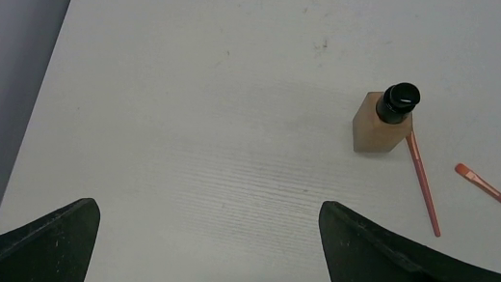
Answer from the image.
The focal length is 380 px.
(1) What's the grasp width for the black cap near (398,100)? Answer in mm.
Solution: 21 millimeters
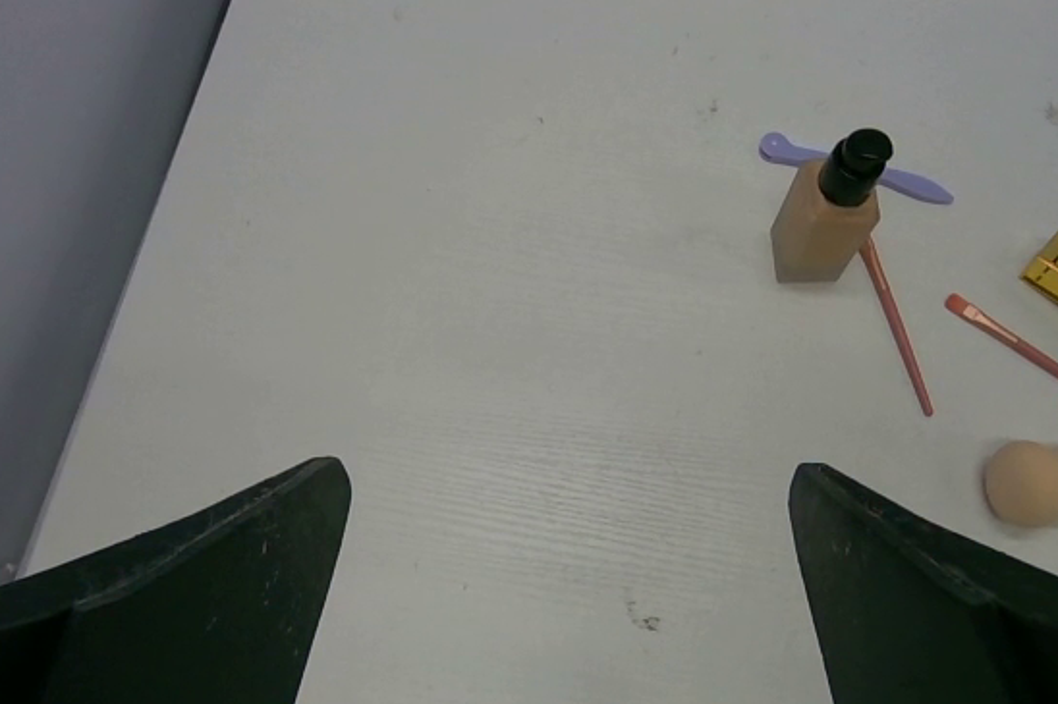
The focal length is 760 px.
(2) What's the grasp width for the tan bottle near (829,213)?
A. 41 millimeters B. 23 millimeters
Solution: A
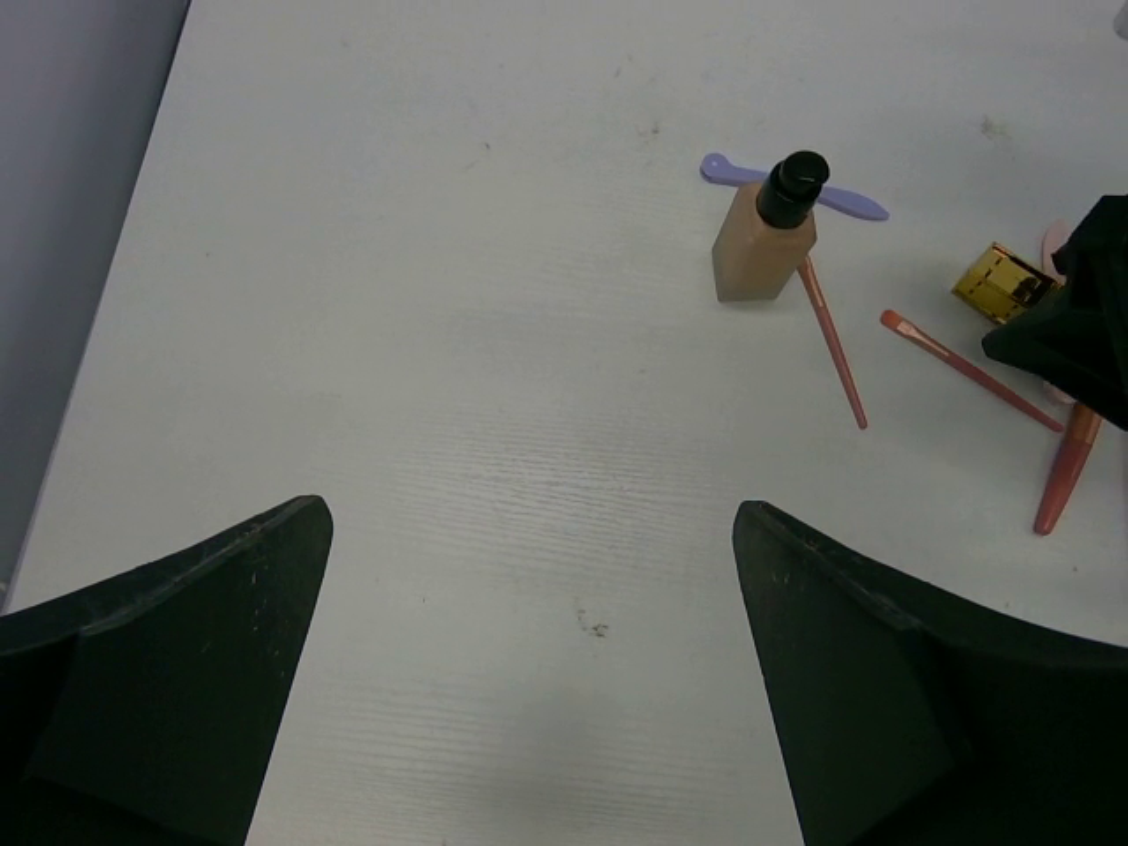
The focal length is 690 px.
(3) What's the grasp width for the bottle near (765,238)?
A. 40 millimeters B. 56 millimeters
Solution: A
